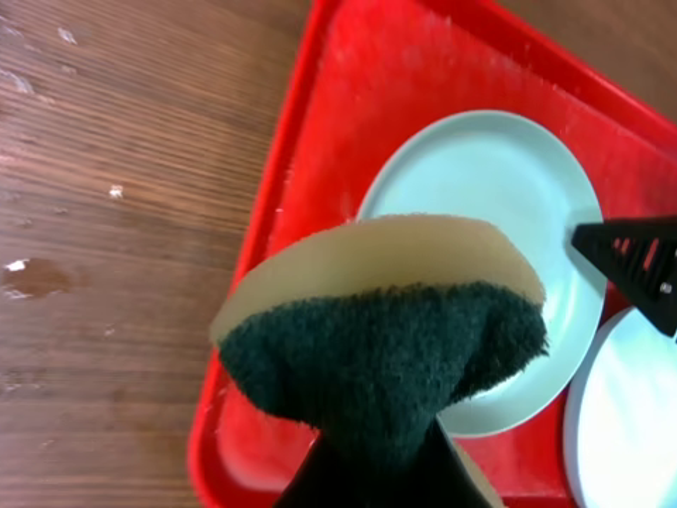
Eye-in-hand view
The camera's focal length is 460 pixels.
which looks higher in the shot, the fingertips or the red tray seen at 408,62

The red tray seen at 408,62

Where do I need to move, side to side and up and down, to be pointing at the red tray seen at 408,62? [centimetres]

1.2 cm right and 5.7 cm up

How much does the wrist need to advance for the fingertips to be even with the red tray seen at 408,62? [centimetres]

About 20.2 cm

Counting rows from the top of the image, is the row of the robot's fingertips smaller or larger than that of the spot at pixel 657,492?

Smaller

